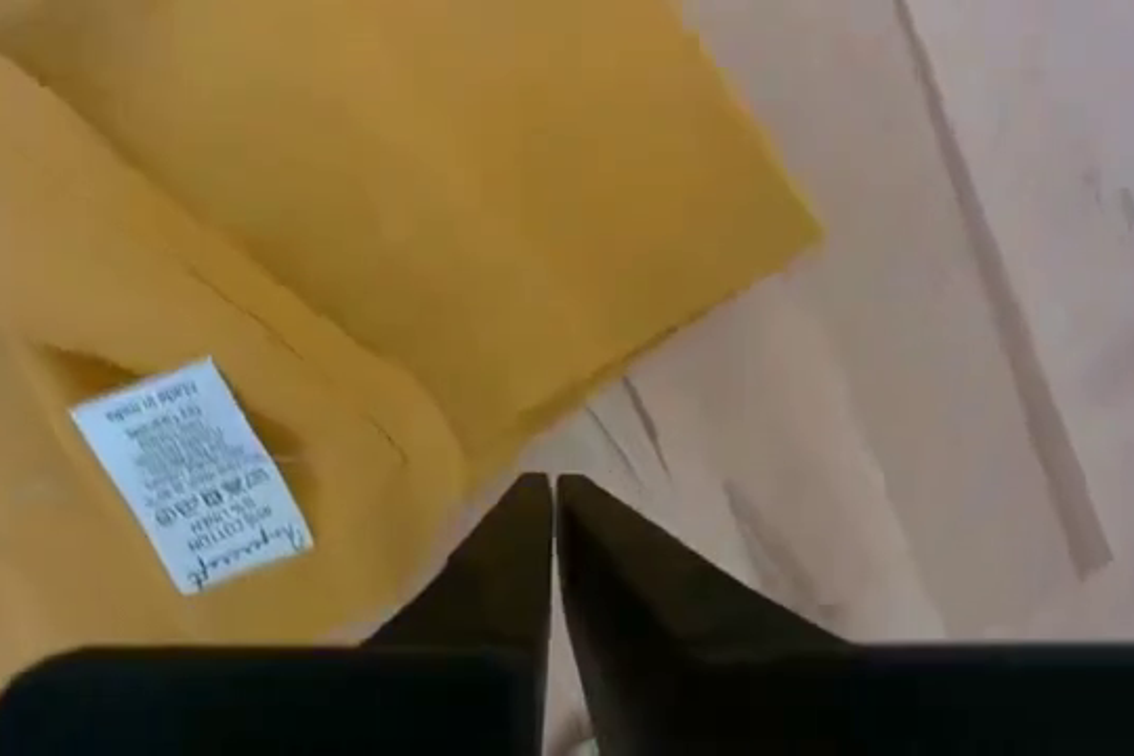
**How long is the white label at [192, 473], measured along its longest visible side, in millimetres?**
Roughly 45 millimetres.

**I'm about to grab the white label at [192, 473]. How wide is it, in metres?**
Roughly 0.030 metres.

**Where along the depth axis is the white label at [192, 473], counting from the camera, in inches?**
Roughly 5.5 inches.

